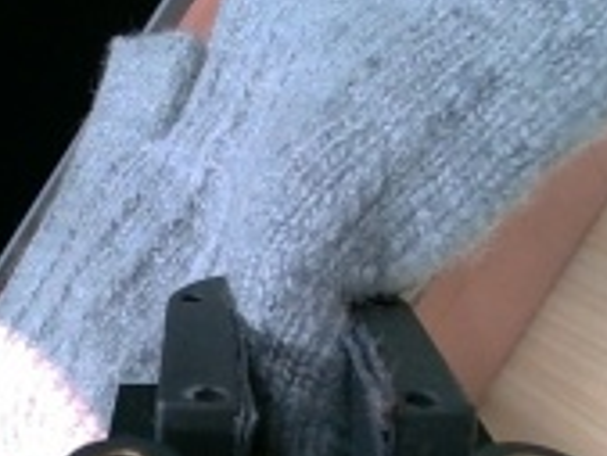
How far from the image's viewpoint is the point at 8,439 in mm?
136

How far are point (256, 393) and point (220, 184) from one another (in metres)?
0.037

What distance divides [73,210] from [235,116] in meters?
0.048

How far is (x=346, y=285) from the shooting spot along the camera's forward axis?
0.308 ft

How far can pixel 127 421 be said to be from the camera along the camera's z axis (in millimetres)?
80

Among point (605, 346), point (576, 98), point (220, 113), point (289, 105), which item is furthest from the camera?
point (605, 346)

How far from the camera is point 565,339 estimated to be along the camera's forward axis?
10.64 inches

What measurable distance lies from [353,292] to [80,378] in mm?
54

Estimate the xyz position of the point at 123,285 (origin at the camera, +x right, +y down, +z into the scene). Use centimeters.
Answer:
(-3.0, 0.9, 12.5)

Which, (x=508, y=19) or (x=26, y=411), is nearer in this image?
(x=508, y=19)

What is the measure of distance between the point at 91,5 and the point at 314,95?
2.924 feet

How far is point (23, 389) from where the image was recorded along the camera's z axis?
0.138m

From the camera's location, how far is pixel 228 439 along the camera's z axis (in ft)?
0.229

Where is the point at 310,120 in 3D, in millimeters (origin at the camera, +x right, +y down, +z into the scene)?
(1, -14, 101)

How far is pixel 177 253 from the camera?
0.118 metres

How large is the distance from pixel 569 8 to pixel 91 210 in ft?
0.299

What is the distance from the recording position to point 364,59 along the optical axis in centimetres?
10.2

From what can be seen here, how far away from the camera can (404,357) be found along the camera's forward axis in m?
0.082

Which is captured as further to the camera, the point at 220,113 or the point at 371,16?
the point at 220,113

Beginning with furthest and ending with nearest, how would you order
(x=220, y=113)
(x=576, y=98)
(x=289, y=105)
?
1. (x=220, y=113)
2. (x=289, y=105)
3. (x=576, y=98)

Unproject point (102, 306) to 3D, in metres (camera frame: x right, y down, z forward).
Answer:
(-0.034, 0.013, 0.127)

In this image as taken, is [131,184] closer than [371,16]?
No

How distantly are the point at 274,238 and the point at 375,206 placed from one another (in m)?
0.013
